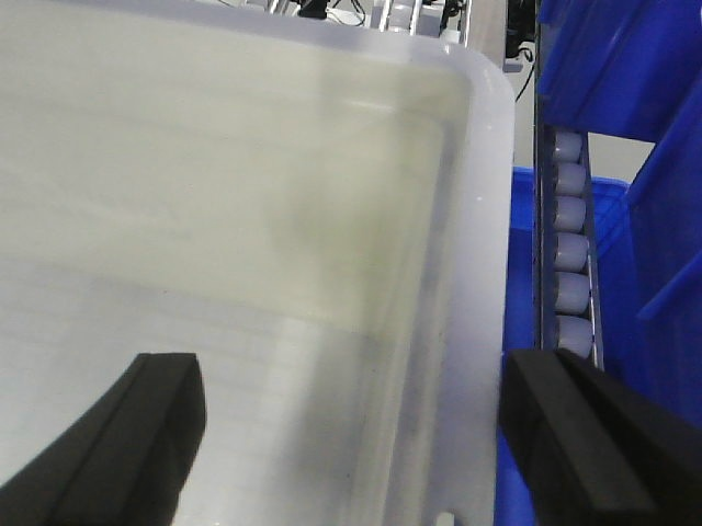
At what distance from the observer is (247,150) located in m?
0.229

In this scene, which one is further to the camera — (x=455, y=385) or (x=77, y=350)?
(x=77, y=350)

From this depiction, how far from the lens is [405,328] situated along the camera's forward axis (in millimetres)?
176

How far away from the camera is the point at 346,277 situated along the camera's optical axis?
0.980 ft

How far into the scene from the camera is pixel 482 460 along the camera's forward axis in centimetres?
12.0

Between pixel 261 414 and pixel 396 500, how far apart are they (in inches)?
9.11

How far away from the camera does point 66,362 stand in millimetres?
349

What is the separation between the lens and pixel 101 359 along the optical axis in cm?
35.1

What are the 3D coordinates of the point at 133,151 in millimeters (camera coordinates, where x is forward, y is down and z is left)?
(245, -42, 97)

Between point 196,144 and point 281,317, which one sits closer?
point 196,144

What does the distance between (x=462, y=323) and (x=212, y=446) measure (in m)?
0.239

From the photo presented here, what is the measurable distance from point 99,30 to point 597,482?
21.5 cm

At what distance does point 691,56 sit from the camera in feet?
1.164

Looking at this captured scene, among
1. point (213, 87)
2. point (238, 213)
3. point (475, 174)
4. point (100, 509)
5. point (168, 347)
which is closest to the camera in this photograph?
point (100, 509)

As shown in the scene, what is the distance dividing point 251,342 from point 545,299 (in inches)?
8.54

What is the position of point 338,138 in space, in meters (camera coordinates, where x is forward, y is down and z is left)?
(0.212, -0.042, 0.005)

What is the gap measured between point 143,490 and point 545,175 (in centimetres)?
44.6

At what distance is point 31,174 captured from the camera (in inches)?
10.74

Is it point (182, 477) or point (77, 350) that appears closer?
point (182, 477)

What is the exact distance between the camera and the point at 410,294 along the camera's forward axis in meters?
0.181

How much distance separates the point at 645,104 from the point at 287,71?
1.057 feet

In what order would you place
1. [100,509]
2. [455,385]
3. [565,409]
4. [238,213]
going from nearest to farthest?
[100,509] < [565,409] < [455,385] < [238,213]

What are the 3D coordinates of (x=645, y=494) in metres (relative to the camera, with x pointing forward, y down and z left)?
(0.072, 0.033, -0.039)
